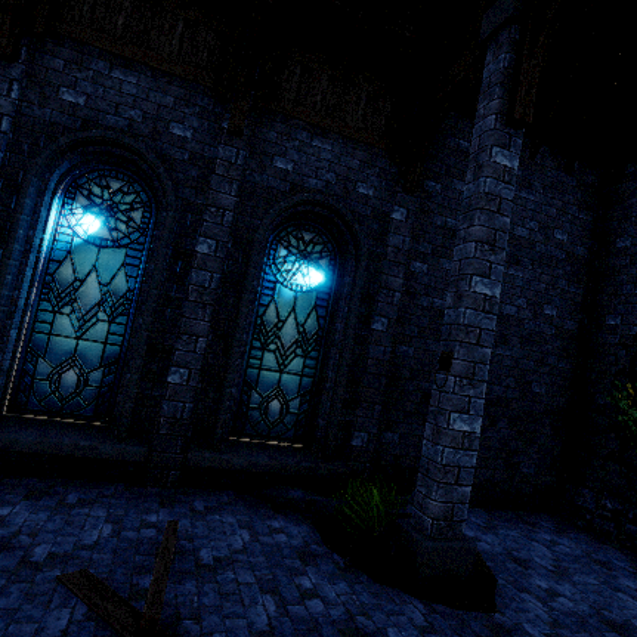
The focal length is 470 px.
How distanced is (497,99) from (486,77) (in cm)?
51

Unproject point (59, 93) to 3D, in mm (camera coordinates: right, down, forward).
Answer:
(-3508, -3079, 6715)

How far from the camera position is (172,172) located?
280 inches

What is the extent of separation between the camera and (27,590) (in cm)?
399

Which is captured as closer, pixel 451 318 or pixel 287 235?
pixel 451 318

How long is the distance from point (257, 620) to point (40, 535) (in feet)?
8.08

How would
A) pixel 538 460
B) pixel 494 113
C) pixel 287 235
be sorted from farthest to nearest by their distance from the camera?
pixel 538 460 → pixel 287 235 → pixel 494 113

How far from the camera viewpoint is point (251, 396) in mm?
7786

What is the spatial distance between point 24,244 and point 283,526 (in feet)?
16.4

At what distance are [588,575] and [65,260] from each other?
27.7 ft

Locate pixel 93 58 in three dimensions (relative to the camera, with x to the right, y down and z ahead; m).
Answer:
(-3.12, -3.65, 6.84)

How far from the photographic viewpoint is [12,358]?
6.78 meters

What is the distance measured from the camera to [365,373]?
7867mm

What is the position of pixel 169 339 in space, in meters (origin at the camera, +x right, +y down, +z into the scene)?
(-2.14, 0.29, 7.07)

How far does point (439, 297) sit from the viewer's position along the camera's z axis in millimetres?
8368

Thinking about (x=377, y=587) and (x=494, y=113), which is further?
(x=494, y=113)

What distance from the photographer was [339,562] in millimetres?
5370

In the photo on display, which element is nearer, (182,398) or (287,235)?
(182,398)

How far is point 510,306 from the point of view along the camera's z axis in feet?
28.9

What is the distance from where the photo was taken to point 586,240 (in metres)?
9.38

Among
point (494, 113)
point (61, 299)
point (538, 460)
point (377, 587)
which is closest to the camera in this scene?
point (377, 587)

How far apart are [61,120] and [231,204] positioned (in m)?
2.46

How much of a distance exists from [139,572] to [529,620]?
385cm
